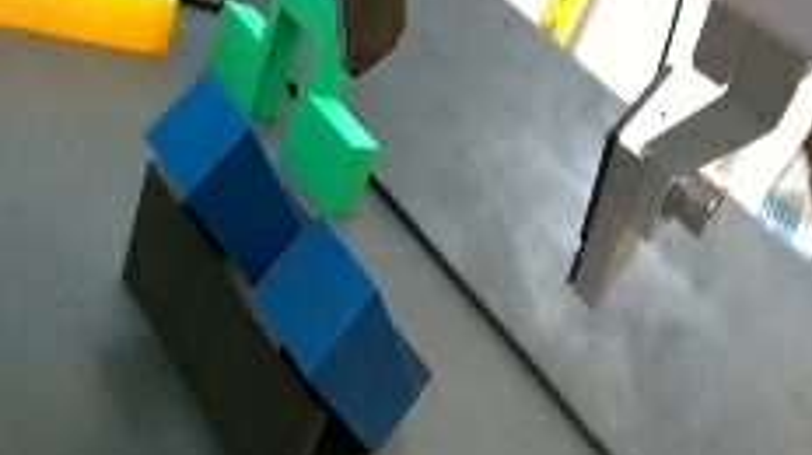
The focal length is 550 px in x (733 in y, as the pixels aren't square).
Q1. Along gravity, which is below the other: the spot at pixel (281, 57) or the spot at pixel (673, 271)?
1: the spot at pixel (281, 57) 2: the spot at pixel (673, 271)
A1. 1

